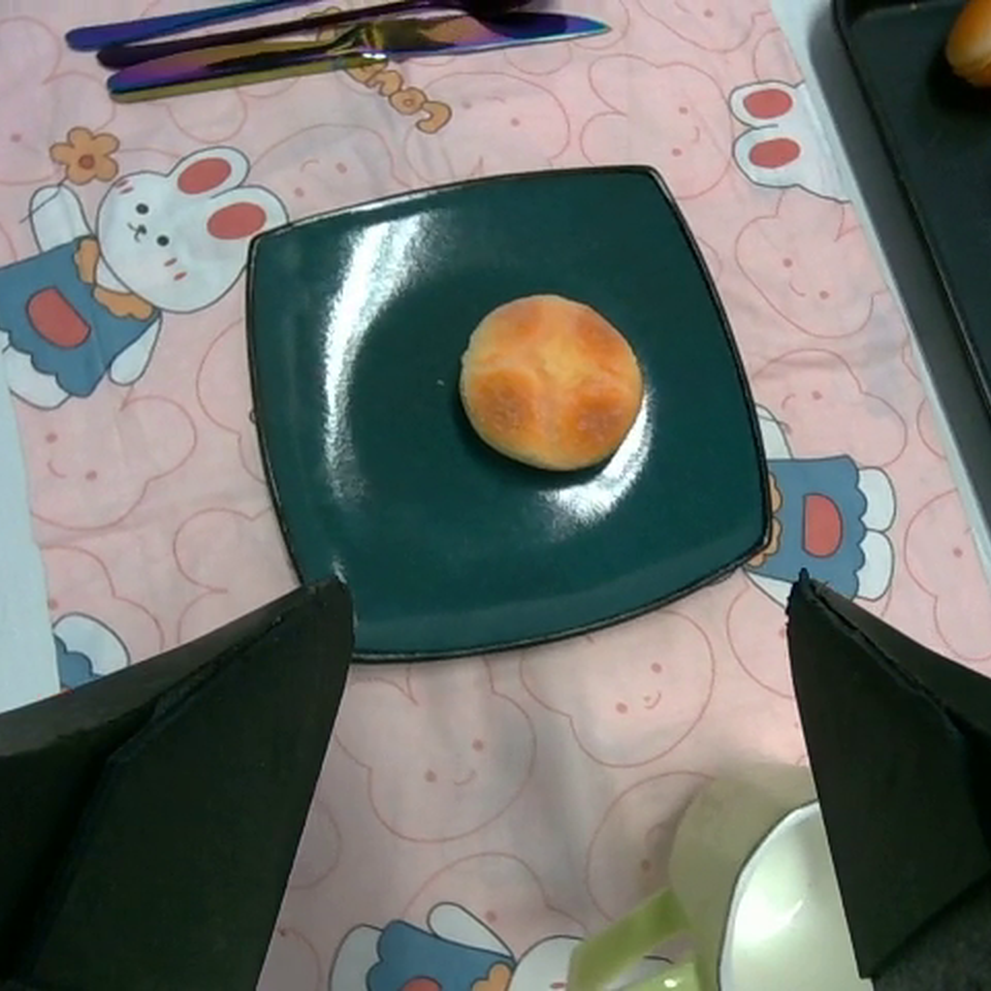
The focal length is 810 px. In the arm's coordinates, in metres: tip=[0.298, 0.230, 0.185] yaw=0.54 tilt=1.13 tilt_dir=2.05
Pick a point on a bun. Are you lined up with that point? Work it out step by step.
Bun: at (552, 380)
Spot straight below the gripper: (530, 651)
Gap right in the image: about 0.004 m
Gap up in the image: about 0.092 m
Image right, in the arm's axes = (cos(yaw), sin(yaw)) = (cos(0.54), sin(0.54)) = (0.858, 0.514)
Image up, in the arm's axes = (-sin(yaw), cos(yaw)) = (-0.514, 0.858)
Move = gap right * image right + gap up * image up = 0.004 * (0.858, 0.514) + 0.092 * (-0.514, 0.858) = (-0.044, 0.081) m
Goal = tip + move = (0.298, 0.230) + (-0.044, 0.081) = (0.254, 0.311) m
Length of the move = sqrt((-0.044)^2 + 0.081^2) = 0.092 m
Lined up (within 0.02 m)? 0.092 >= 0.02, so no
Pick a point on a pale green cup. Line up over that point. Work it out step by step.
Pale green cup: at (769, 907)
Spot straight below the gripper: (530, 651)
Gap right in the image: about 0.092 m
Gap up in the image: about -0.092 m
Image right, in the arm's axes = (cos(yaw), sin(yaw)) = (cos(0.54), sin(0.54)) = (0.858, 0.514)
Image up, in the arm's axes = (-sin(yaw), cos(yaw)) = (-0.514, 0.858)
Move = gap right * image right + gap up * image up = 0.092 * (0.858, 0.514) + (-0.092) * (-0.514, 0.858) = (0.126, -0.032) m
Goal = tip + move = (0.298, 0.230) + (0.126, -0.032) = (0.424, 0.198) m
Length of the move = sqrt(0.126^2 + (-0.032)^2) = 0.130 m
Lined up before the move (within 0.02 m)? 0.130 >= 0.02, so no
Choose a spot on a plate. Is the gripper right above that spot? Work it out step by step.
Plate: at (314, 413)
Spot straight below the gripper: (530, 651)
Gap right in the image: about -0.084 m
Gap up in the image: about 0.086 m
Image right, in the arm's axes = (cos(yaw), sin(yaw)) = (cos(0.54), sin(0.54)) = (0.858, 0.514)
Image up, in the arm's axes = (-sin(yaw), cos(yaw)) = (-0.514, 0.858)
Move = gap right * image right + gap up * image up = -0.084 * (0.858, 0.514) + 0.086 * (-0.514, 0.858) = (-0.116, 0.031) m
Goal = tip + move = (0.298, 0.230) + (-0.116, 0.031) = (0.182, 0.261) m
Length of the move = sqrt((-0.116)^2 + 0.031^2) = 0.120 m
Lined up (within 0.02 m)? 0.120 >= 0.02, so no
